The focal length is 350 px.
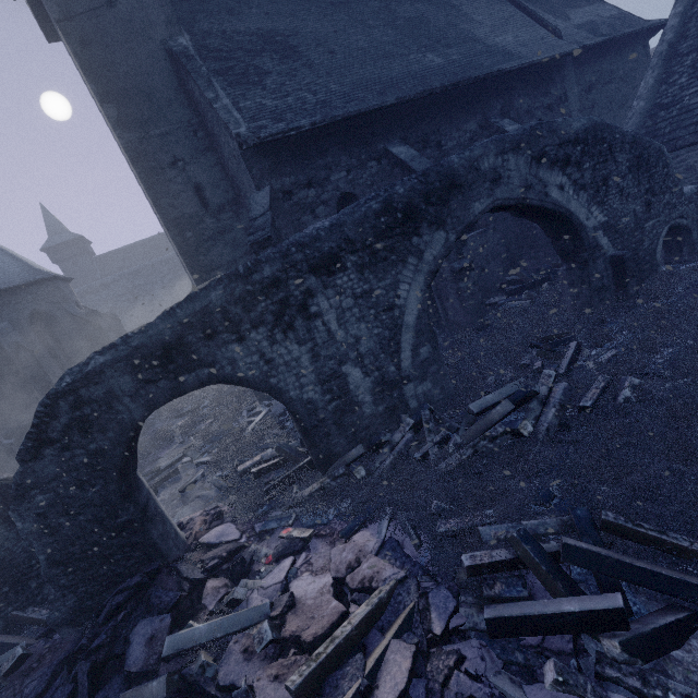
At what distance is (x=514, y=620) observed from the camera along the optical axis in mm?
3404

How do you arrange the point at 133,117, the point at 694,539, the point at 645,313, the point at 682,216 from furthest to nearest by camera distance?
1. the point at 133,117
2. the point at 682,216
3. the point at 645,313
4. the point at 694,539

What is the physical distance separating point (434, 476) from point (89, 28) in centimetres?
1409

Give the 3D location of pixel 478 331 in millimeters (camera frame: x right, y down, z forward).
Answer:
(4079, -568, 11016)

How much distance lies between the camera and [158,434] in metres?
12.7

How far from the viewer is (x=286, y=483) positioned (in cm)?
686

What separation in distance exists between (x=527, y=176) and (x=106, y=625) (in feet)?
35.0

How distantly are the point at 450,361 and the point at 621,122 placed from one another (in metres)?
15.0

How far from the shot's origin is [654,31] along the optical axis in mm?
15852

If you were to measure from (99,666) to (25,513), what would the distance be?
7.93ft

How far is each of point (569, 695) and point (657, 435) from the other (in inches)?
133

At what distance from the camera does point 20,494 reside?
16.8 ft

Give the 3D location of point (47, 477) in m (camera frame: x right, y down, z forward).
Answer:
(-4.48, 1.90, 5.18)

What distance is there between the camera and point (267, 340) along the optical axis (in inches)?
235

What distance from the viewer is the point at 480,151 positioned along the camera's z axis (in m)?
6.78

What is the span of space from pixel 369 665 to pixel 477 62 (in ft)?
51.9

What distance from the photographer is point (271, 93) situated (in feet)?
32.3

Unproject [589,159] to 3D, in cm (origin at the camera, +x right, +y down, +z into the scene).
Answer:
(533, -420, 774)

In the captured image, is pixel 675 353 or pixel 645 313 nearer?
pixel 675 353

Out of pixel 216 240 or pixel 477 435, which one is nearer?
pixel 477 435

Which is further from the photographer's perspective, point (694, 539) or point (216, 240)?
point (216, 240)

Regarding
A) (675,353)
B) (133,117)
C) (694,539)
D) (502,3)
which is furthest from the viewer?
(502,3)

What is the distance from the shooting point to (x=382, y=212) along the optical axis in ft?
20.8
